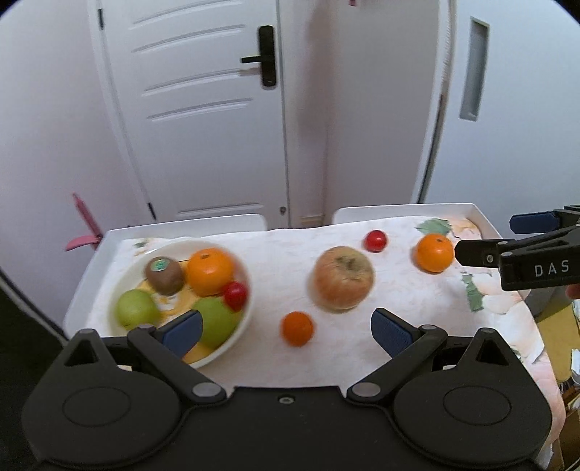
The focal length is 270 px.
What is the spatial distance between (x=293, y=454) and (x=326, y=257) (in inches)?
10.31

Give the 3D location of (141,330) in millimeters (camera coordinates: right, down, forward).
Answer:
(-55, 30, 89)

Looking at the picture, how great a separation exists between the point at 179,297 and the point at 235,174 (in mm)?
1052

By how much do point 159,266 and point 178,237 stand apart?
0.10 meters

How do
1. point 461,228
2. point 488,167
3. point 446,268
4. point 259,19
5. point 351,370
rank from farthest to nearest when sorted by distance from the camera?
point 259,19 > point 488,167 > point 461,228 > point 446,268 > point 351,370

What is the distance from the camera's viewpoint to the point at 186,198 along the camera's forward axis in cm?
134.2

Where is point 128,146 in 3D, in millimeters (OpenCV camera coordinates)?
(-771, -507, 1086)

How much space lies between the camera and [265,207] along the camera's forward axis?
1433mm

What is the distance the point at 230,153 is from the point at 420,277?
42.69 inches

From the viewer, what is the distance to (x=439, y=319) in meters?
0.29

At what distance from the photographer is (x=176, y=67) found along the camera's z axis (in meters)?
0.87

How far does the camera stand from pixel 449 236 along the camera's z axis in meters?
0.40

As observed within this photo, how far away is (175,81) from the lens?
36.15 inches

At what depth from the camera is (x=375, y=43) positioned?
46.8 cm

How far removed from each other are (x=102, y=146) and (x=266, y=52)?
81.7 centimetres

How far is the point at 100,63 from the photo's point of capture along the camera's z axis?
0.76 metres

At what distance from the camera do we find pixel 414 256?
37.1 centimetres

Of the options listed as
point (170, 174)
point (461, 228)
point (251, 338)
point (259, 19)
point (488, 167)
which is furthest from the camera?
point (170, 174)

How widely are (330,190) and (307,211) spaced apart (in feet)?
0.83

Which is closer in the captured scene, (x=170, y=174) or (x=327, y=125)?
(x=327, y=125)

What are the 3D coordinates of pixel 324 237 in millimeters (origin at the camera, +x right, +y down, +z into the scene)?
(57, -21, 406)

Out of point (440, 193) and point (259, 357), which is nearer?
point (259, 357)
